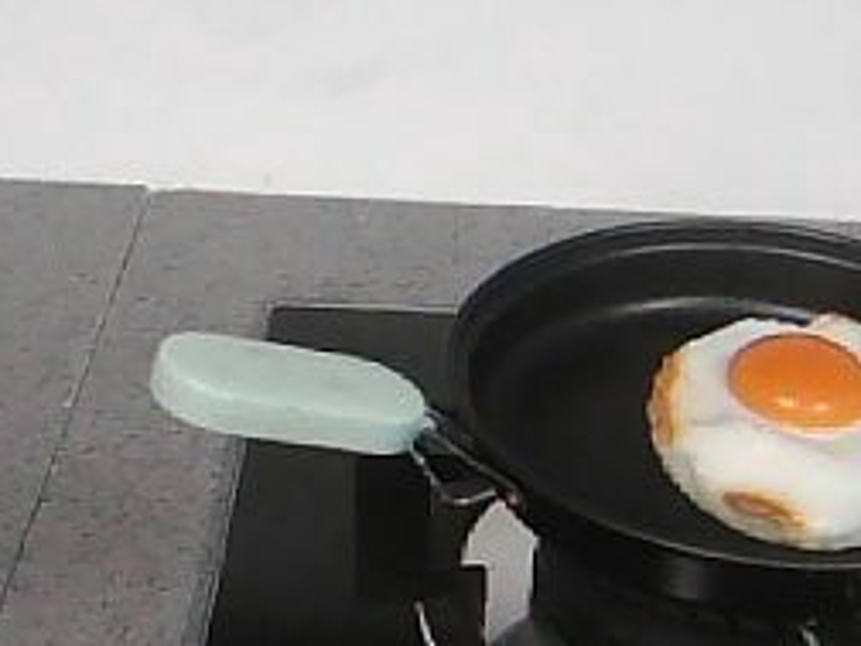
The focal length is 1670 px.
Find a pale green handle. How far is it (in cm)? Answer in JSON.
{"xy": [240, 387], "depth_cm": 36.9}
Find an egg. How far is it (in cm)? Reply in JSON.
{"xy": [808, 432], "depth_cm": 43.8}
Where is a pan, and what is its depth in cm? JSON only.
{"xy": [558, 343], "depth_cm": 47.9}
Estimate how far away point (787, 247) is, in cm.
50.2
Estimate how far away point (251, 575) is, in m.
0.493
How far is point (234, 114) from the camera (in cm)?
69.1
